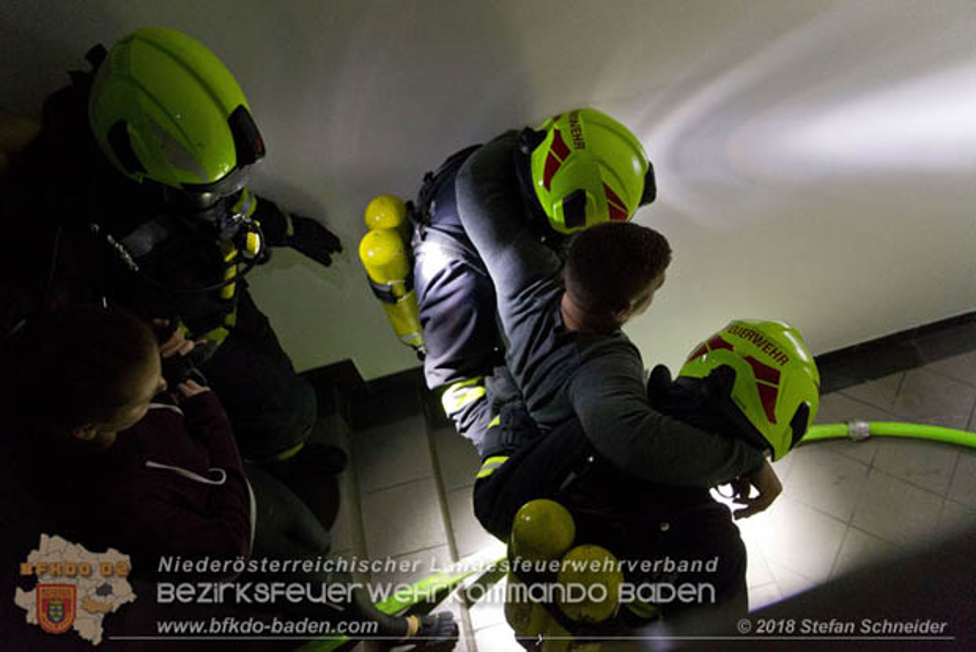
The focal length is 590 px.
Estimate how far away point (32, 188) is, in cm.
102.0
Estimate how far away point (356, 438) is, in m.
1.955
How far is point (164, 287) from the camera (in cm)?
111.3
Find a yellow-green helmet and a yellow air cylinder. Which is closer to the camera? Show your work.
Yellow-green helmet: pixel (173, 114), depth ≈ 97.8 cm
Yellow air cylinder: pixel (391, 268), depth ≈ 141.5 cm
Comparison: 97.8 < 141.5
Answer: yellow-green helmet
